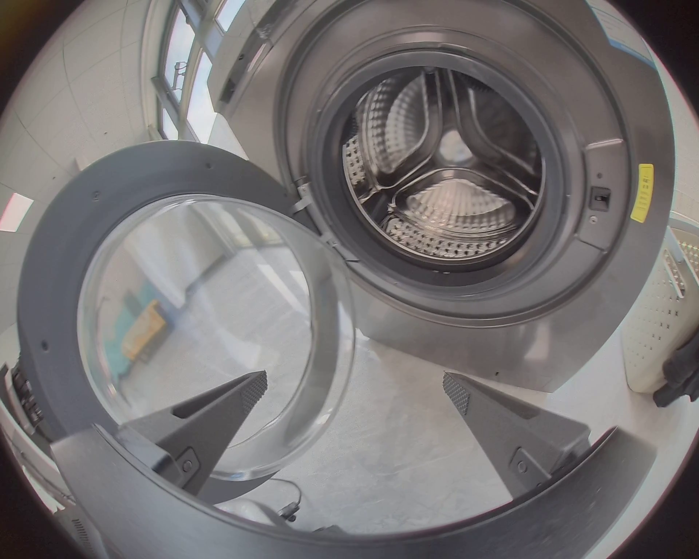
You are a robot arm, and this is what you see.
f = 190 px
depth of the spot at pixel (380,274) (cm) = 34
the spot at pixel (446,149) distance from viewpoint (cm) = 34
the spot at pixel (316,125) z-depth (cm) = 19
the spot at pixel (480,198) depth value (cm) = 37
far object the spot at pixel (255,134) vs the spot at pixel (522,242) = spot at pixel (255,134)
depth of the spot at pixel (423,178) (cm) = 43
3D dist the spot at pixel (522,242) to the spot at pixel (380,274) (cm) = 23
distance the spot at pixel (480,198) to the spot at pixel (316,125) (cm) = 39
